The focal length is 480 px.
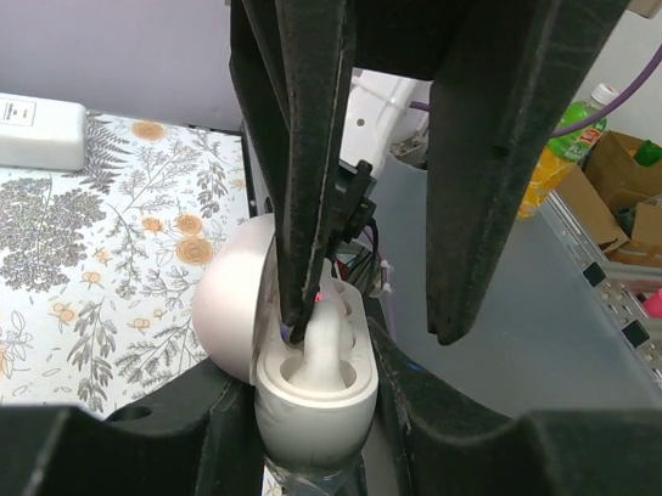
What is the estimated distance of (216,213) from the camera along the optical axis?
0.56 meters

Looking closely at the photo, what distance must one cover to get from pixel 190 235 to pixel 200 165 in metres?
0.13

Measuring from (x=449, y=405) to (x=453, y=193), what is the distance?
4.8cm

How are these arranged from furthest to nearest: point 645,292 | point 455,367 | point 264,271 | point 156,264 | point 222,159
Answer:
point 645,292 > point 222,159 > point 455,367 > point 156,264 > point 264,271

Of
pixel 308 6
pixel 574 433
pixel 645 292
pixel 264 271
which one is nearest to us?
pixel 574 433

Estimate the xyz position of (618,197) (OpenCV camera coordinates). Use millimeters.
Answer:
(1148, -200, 1926)

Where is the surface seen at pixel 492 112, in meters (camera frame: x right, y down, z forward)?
(0.031, -0.026, 0.094)

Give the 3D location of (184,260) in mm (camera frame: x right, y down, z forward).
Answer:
(-152, 13, 491)

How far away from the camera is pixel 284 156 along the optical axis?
0.12 meters

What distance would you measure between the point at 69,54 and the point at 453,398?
68.0 cm

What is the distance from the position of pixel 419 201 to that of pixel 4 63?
58.0cm

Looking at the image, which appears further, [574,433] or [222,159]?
[222,159]

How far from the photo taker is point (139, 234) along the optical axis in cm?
49.6

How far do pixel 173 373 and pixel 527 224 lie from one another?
611mm

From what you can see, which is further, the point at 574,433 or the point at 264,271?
the point at 264,271

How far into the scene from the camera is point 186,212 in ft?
1.78

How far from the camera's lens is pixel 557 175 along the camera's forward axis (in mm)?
716

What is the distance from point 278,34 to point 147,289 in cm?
39.3

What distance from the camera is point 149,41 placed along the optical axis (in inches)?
24.03

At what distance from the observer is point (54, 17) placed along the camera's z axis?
1.855ft

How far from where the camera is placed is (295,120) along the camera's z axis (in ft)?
0.27

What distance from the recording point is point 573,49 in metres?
0.08

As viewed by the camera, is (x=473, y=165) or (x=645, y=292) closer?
(x=473, y=165)
